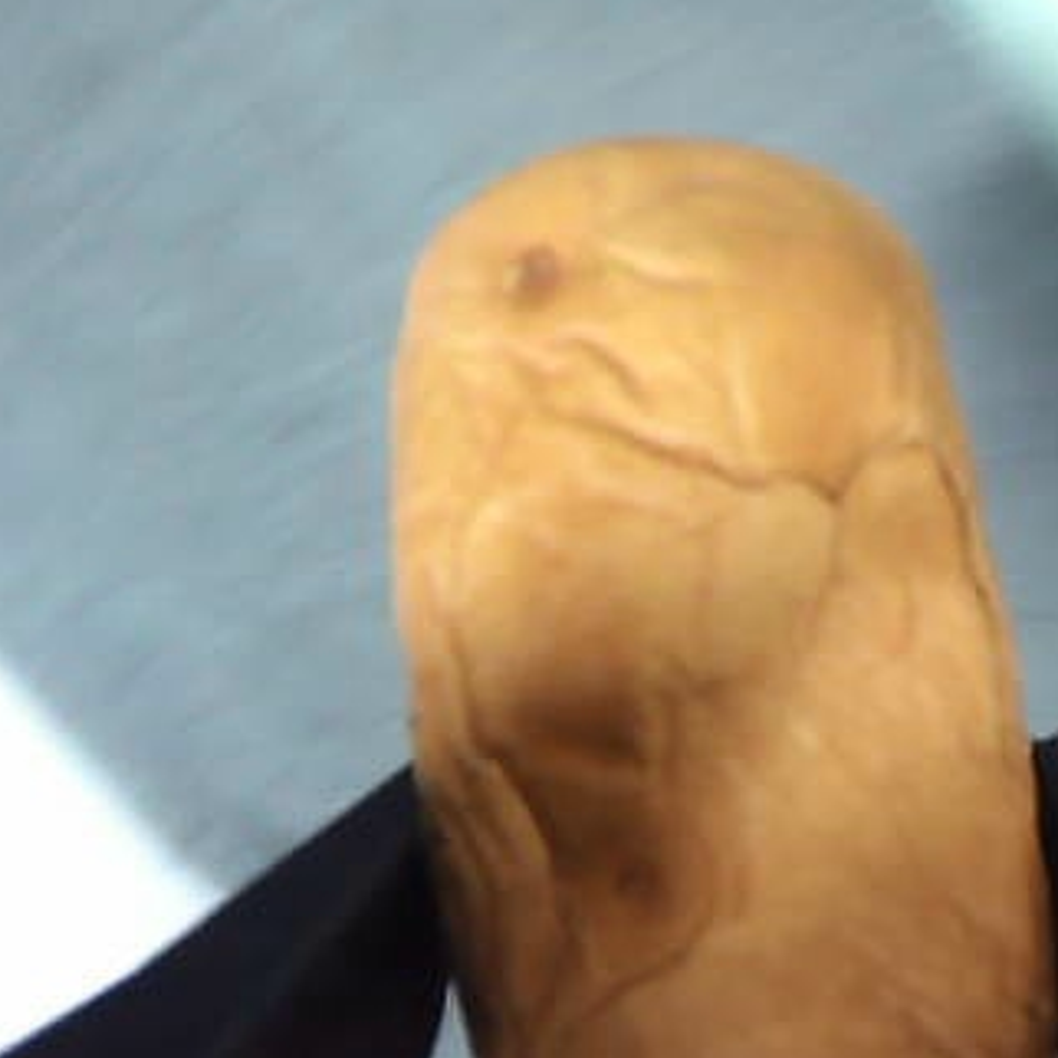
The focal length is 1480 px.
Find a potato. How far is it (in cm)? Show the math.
Pixel: (717, 711)
Edge pixels: (413, 725), (1014, 660)
Apparent size = √((1014 − 413)² + (725 − 660)²) = 605 px
Physical size ≈ 4.4 cm
Depth = focal length × physical size ÷ apparent size = 1480 × 4.4 ÷ 605 = 10.8 cm
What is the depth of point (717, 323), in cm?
10.3
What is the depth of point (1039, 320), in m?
0.263
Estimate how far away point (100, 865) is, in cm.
28.3
